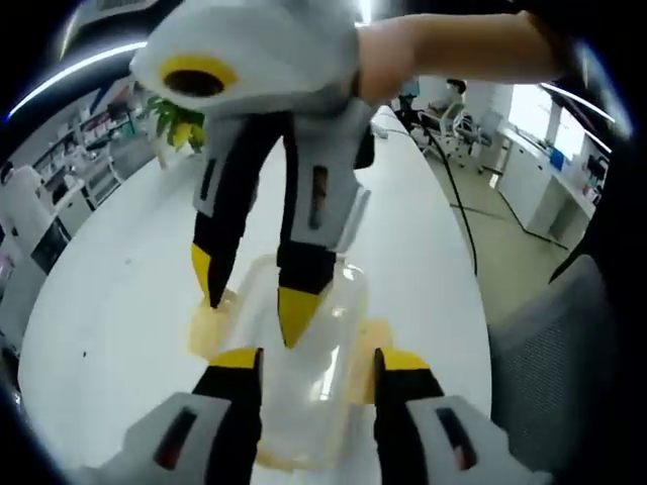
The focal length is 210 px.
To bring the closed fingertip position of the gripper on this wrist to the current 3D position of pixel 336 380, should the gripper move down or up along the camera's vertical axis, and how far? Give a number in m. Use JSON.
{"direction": "down", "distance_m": 0.078}

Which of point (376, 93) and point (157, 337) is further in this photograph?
point (157, 337)

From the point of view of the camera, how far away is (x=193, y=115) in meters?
0.351

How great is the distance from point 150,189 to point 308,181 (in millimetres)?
690

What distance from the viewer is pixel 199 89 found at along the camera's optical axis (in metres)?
0.049

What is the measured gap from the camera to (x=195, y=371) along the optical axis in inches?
7.15

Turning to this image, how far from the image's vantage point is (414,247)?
304 mm

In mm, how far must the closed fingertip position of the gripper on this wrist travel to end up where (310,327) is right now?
106

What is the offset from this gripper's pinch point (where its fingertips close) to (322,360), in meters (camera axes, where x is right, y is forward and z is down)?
(0.005, 0.075, 0.062)

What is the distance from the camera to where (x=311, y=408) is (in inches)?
6.44

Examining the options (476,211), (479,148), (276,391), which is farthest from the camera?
(479,148)

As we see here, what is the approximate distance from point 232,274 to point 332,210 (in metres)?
0.234

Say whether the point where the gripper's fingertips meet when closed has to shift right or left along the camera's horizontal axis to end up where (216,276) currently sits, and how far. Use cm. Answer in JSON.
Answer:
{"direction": "left", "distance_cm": 6.5}

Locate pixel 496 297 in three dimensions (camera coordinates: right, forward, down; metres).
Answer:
(1.287, 1.138, 0.343)

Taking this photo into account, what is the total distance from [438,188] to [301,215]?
45.9cm

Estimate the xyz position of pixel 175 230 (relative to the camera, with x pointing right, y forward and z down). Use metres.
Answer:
(-0.283, 0.346, -0.038)

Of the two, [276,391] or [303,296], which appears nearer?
[303,296]

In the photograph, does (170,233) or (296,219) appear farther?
(170,233)

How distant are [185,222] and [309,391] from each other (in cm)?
36.9

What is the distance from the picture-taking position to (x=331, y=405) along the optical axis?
0.544 feet

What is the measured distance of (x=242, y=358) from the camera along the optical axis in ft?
0.304

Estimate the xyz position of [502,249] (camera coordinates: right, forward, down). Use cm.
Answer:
(166.0, 142.0, -1.4)

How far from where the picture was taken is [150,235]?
0.341m

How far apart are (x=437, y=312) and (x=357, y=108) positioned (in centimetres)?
24.3

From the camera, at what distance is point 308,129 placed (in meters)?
0.079

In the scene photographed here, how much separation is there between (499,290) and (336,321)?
1.647 metres

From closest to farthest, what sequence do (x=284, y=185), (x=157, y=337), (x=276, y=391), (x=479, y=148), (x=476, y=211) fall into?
(x=276, y=391) → (x=157, y=337) → (x=284, y=185) → (x=476, y=211) → (x=479, y=148)
